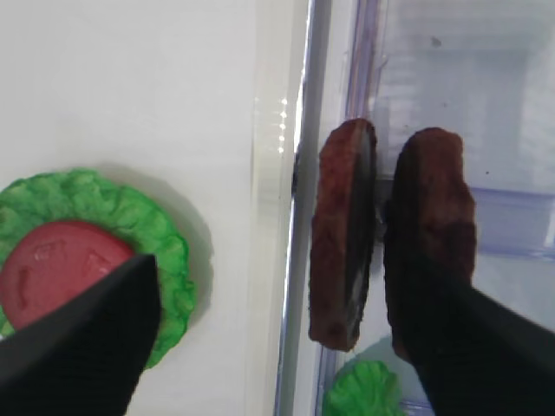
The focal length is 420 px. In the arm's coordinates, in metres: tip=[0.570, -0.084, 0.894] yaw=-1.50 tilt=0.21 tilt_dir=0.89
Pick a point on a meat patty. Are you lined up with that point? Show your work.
Meat patty: at (343, 223)
Going straight down, the gripper lands at: (307, 196)
Error right in the image ≈ 0.018 m
Error up in the image ≈ 0.013 m (measured in the arm's xy plane; from this camera angle, the point appears below the landing spot)
Image right, in the arm's axes = (cos(yaw), sin(yaw)) = (cos(-1.50), sin(-1.50)) = (0.071, -0.997)
Image up, in the arm's axes = (-sin(yaw), cos(yaw)) = (0.997, 0.071)
Move = error right × image right + error up × image up = 0.018 × (0.071, -0.997) + 0.013 × (0.997, 0.071) = (0.014, -0.017) m
Goal = tip + move = (0.570, -0.084) + (0.014, -0.017) = (0.584, -0.101) m
Distance to move = √(0.014² + (-0.017)²) = 0.022 m
Lined up (within 0.02 m)? 0.022 ≥ 0.02, so no
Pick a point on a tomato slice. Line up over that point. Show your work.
Tomato slice: at (62, 257)
Going straight down, the gripper lands at: (307, 196)
Error right in the image ≈ -0.119 m
Error up in the image ≈ -0.029 m
Image right, in the arm's axes = (cos(yaw), sin(yaw)) = (cos(-1.50), sin(-1.50)) = (0.071, -0.997)
Image up, in the arm's axes = (-sin(yaw), cos(yaw)) = (0.997, 0.071)
Move = error right × image right + error up × image up = -0.119 × (0.071, -0.997) + (-0.029) × (0.997, 0.071) = (-0.037, 0.117) m
Goal = tip + move = (0.570, -0.084) + (-0.037, 0.117) = (0.533, 0.033) m
Distance to move = √((-0.037)² + 0.117²) = 0.123 m
Lined up already (within 0.02 m)? 0.123 ≥ 0.02, so no
